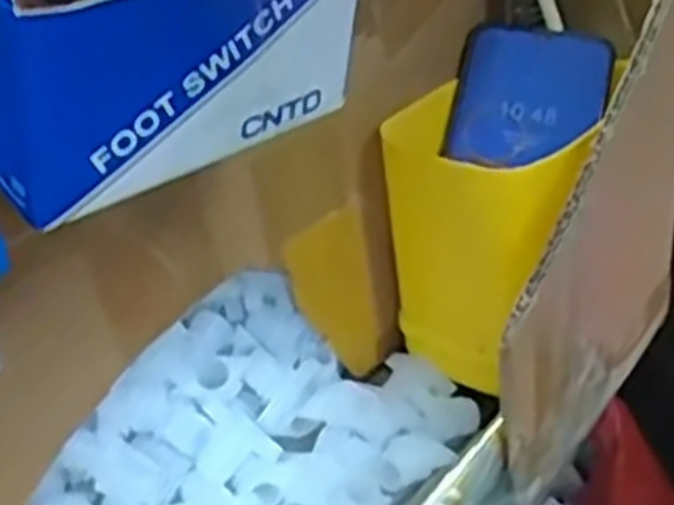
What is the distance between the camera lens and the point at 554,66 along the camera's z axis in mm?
509

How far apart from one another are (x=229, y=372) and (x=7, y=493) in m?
0.109

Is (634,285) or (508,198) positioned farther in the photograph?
(634,285)

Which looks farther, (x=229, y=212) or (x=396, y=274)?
(x=396, y=274)

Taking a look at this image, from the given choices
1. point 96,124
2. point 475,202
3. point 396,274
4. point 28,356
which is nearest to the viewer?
point 96,124

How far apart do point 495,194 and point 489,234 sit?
2.2 centimetres

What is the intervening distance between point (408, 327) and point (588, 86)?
15.2 centimetres

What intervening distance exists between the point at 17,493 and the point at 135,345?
0.259ft

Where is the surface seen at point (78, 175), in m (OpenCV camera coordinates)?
(-0.073, -0.022, 0.284)

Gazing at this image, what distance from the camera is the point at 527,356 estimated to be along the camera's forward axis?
16.75 inches

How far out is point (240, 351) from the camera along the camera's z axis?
1.669ft

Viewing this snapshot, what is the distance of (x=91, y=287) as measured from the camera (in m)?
0.410

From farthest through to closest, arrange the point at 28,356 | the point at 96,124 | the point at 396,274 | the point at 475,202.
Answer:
the point at 396,274
the point at 475,202
the point at 28,356
the point at 96,124

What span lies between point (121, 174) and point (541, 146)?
0.882 ft

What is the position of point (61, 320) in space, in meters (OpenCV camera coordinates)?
(-0.111, 0.027, 0.411)

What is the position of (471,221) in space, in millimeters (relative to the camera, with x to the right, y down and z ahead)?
(61, -14, 461)

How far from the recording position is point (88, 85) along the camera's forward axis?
0.268 meters

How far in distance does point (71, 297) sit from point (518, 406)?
0.195 meters

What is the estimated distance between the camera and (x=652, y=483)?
941 millimetres

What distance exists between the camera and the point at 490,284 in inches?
18.55

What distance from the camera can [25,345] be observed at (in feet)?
1.337

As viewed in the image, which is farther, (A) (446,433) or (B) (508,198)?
(A) (446,433)

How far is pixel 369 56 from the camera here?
46.9cm
